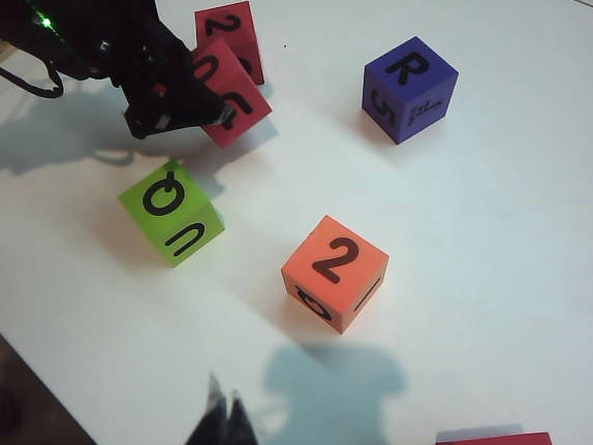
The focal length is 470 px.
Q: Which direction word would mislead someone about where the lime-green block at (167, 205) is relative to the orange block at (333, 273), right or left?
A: Right
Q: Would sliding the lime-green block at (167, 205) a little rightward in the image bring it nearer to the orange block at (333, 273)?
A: Yes
